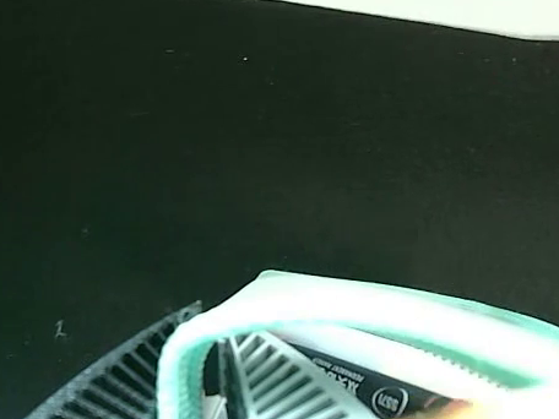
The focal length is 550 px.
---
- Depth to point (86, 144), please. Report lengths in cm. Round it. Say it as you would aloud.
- twenty-six centimetres
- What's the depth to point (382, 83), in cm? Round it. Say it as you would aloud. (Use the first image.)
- twenty-nine centimetres
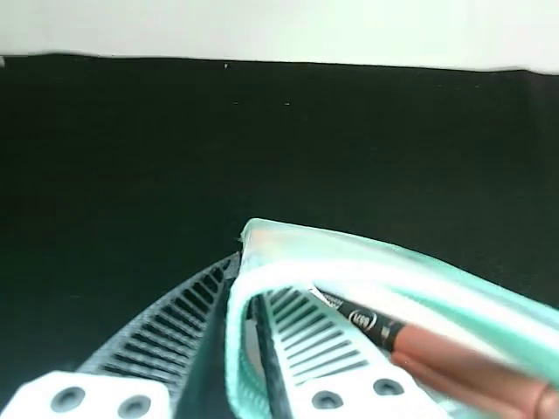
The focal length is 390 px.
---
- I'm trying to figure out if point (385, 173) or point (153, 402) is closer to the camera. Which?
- point (153, 402)
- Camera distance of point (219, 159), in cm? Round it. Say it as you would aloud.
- thirty-three centimetres
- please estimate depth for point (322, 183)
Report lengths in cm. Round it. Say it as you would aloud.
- thirty-two centimetres
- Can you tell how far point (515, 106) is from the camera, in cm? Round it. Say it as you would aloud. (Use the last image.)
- thirty-six centimetres
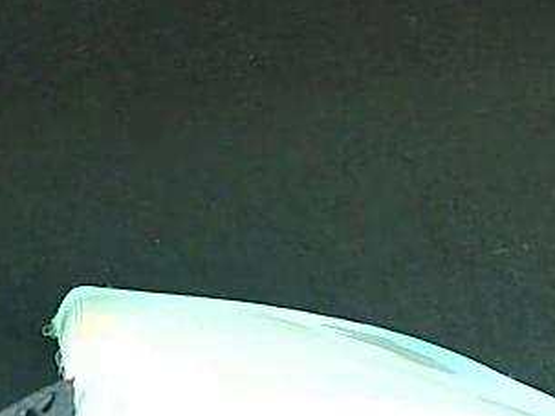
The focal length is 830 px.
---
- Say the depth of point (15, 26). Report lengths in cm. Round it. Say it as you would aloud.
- thirty-one centimetres
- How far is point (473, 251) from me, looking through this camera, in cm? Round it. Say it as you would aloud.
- thirty-one centimetres
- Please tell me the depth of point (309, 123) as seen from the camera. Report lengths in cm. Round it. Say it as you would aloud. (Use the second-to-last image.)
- thirty-four centimetres
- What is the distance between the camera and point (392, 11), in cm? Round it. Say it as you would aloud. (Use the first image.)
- thirty centimetres
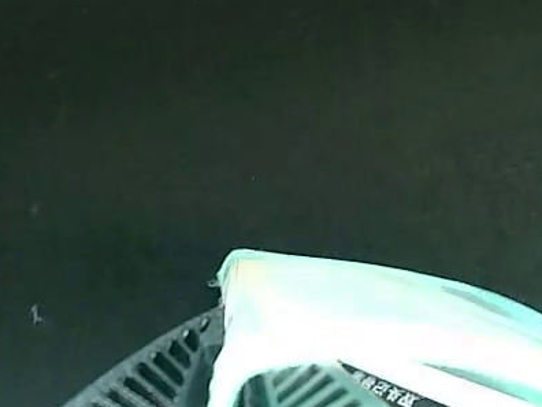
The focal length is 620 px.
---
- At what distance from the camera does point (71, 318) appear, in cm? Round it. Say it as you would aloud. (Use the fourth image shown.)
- twenty-nine centimetres
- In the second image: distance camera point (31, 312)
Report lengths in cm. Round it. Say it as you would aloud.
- twenty-eight centimetres
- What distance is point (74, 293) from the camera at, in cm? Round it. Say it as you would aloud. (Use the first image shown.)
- twenty-four centimetres
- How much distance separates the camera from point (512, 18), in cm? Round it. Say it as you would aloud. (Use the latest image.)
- thirty-three centimetres
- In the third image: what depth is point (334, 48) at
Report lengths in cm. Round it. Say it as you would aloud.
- thirty-three centimetres
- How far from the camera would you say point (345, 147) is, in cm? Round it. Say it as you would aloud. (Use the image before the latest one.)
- thirty-two centimetres
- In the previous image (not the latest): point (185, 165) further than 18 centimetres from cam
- yes
